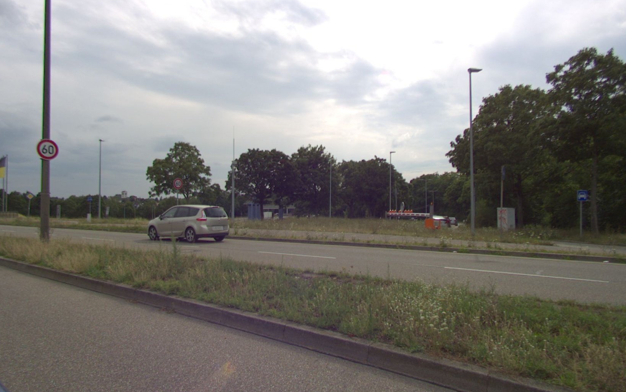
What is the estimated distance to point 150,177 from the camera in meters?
48.1

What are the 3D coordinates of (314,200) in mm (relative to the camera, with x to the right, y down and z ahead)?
(215, 708, 64835)

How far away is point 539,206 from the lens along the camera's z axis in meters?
50.4

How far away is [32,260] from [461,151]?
115 feet

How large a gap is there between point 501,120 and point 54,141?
32362 millimetres

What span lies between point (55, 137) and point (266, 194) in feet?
148

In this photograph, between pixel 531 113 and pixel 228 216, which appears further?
pixel 531 113

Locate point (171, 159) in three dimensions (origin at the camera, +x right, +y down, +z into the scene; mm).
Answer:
(-19918, -4920, 52569)

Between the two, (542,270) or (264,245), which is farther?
(264,245)

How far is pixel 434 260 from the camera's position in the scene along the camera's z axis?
32.8 feet

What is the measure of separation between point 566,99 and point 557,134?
88.2 inches

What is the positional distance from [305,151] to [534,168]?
37.1 m

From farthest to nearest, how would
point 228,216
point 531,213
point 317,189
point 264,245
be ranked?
point 317,189 → point 531,213 → point 228,216 → point 264,245

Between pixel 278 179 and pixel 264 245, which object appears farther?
pixel 278 179

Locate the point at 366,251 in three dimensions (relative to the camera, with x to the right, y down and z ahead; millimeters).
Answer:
(1692, 1733, 12437)

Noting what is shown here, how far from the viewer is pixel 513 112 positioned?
32.8 metres

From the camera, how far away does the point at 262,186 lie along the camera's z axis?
5354 cm

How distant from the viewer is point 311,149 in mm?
61095

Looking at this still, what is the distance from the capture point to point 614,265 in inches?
379

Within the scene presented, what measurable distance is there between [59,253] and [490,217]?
149 feet

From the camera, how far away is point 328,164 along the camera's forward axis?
6312 cm

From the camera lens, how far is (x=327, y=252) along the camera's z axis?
38.5ft

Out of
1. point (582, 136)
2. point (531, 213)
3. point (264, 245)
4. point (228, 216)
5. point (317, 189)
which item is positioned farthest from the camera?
point (317, 189)
